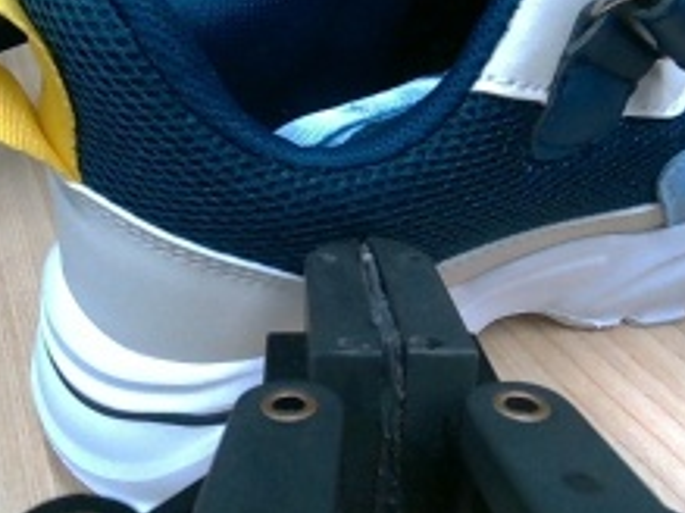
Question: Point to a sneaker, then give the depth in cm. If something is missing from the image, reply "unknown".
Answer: (458, 145), 12.1 cm

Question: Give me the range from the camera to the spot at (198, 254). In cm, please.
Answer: 11.9

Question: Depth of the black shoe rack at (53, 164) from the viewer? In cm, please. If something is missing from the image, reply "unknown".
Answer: unknown

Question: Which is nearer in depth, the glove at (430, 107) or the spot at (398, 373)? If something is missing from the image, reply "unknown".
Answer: unknown

